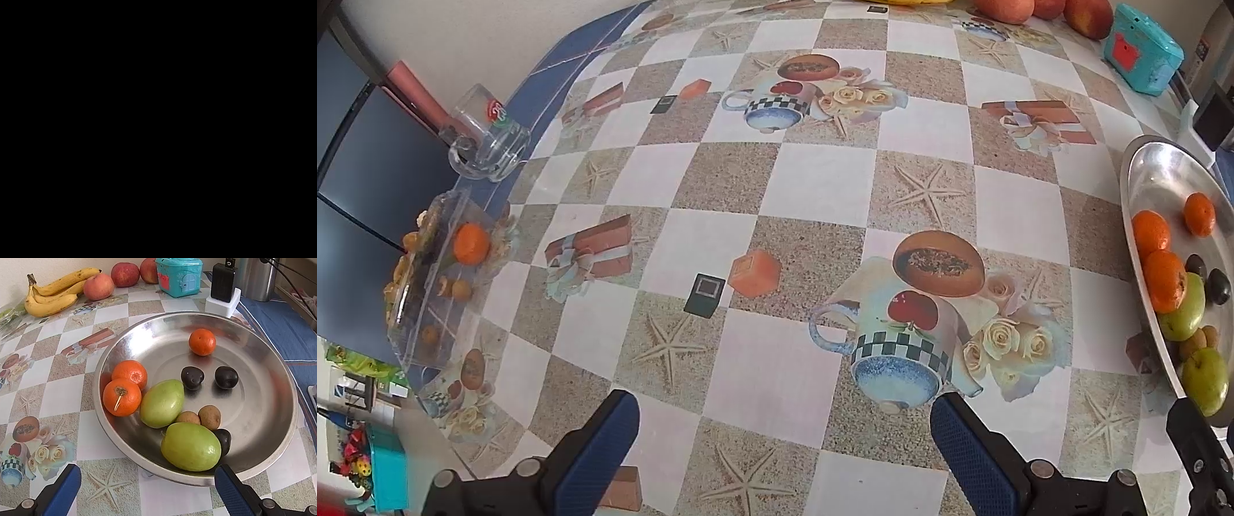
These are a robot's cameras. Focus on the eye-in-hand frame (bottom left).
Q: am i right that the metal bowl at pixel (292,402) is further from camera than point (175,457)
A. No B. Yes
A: B.
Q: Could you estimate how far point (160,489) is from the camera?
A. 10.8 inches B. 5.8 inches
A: B.
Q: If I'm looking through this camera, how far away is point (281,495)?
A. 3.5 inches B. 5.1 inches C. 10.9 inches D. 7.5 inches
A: B.
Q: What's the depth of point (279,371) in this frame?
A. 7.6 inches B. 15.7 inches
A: A.
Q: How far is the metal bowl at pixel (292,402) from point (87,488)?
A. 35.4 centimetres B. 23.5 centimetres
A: B.
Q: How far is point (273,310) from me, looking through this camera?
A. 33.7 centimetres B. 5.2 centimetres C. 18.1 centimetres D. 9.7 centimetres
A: A.
